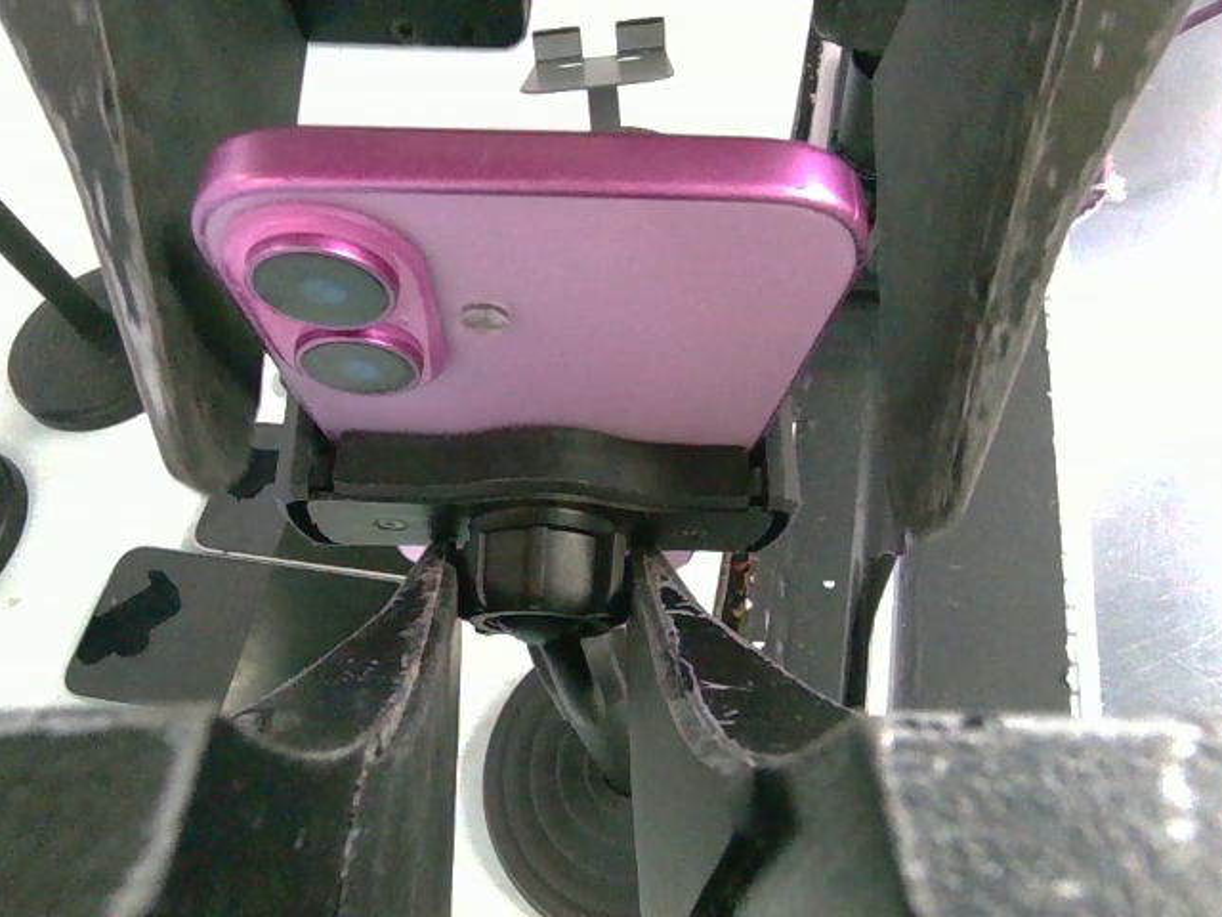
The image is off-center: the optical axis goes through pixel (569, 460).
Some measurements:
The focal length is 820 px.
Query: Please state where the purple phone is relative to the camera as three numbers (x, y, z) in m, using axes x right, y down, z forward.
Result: (-0.009, -0.019, 0.086)
